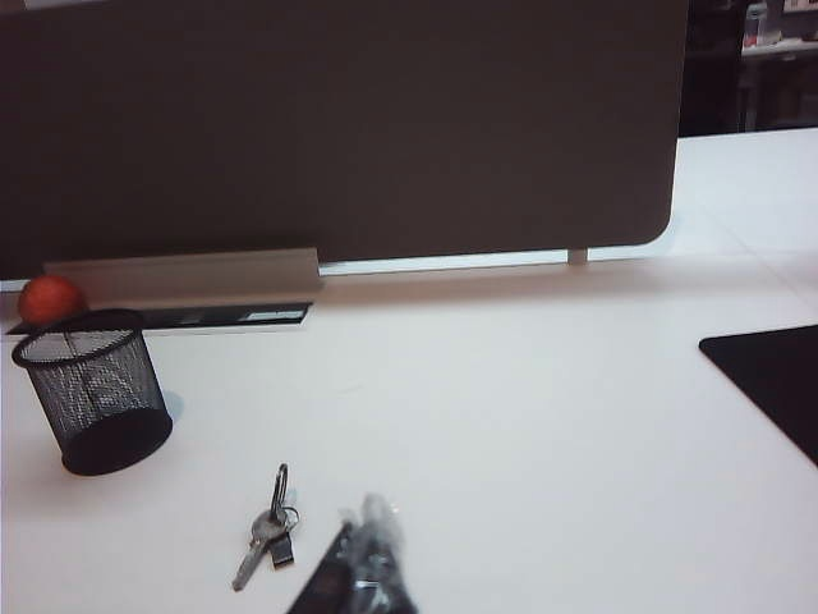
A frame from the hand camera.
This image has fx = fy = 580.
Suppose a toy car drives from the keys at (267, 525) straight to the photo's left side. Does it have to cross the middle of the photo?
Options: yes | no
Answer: no
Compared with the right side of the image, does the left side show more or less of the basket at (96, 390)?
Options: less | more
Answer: more
